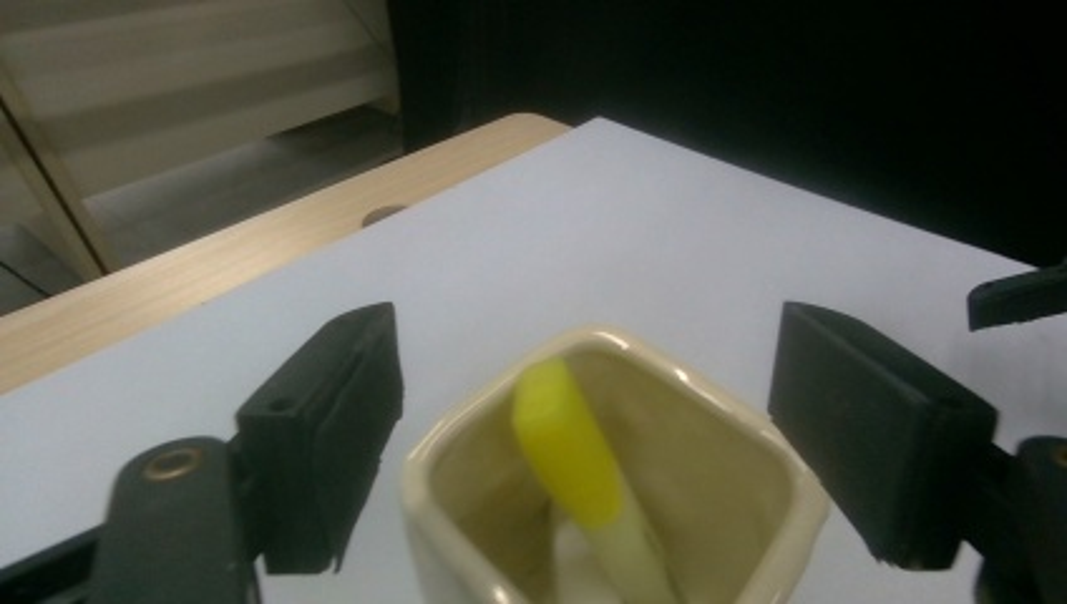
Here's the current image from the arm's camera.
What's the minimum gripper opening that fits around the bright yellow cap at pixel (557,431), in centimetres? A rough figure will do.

2 centimetres

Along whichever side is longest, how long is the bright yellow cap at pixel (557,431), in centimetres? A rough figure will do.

4 centimetres

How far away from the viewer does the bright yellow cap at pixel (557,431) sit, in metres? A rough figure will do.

0.13 metres

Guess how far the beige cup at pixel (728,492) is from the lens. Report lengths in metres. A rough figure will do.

0.15 metres

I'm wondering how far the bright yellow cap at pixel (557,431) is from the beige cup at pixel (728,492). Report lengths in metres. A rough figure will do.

0.06 metres

